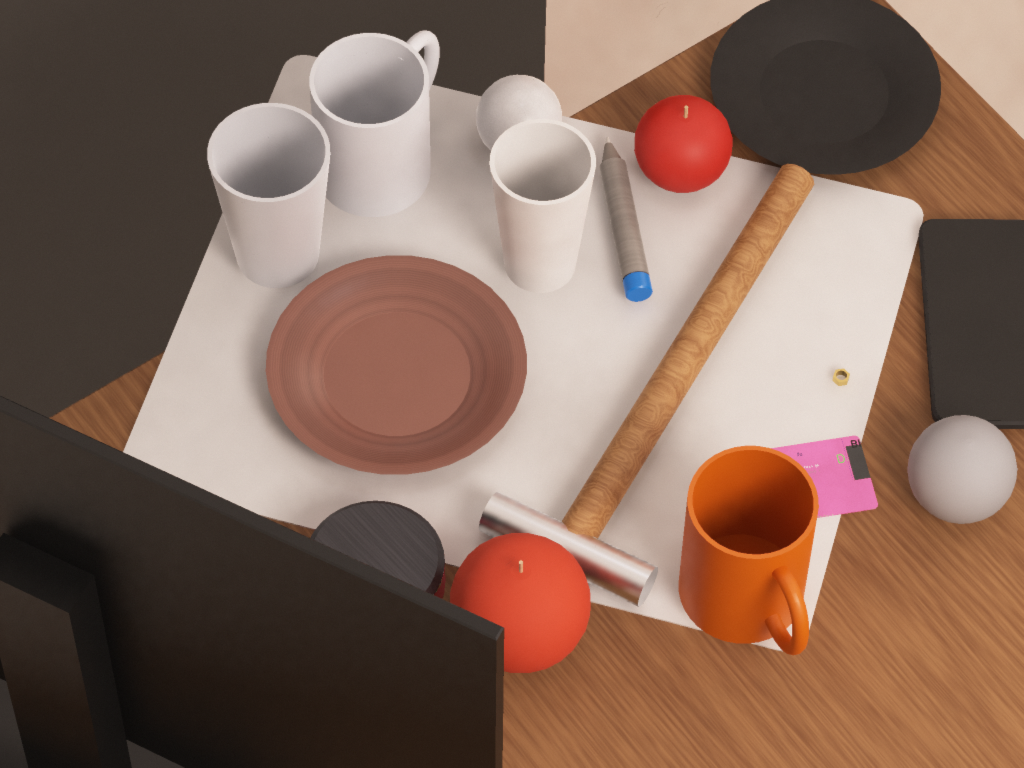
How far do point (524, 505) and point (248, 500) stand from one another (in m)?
0.173

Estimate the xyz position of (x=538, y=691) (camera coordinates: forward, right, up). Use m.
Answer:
(2.026, 0.016, -0.185)

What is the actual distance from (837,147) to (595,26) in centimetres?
105.3

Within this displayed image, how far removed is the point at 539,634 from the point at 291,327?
11.59 inches

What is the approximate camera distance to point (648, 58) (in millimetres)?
3241

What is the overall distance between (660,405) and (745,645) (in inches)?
6.48

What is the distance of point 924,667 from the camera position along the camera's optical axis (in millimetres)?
2037

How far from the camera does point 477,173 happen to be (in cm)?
223.0

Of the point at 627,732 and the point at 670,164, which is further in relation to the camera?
the point at 670,164

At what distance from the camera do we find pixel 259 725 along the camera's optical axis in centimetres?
180.1

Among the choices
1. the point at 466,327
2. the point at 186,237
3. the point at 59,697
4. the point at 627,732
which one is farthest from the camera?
the point at 186,237

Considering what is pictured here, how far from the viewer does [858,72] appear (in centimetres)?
227.2

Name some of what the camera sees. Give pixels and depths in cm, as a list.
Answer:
- plate (396, 365): 214.3 cm
- hammer (656, 407): 210.3 cm

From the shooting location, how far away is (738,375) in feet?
7.041

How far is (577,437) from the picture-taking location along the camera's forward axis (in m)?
2.120

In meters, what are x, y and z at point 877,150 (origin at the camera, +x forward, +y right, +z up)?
(2.227, 0.241, 0.154)

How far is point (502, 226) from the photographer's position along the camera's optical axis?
213.1 cm

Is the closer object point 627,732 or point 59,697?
point 59,697
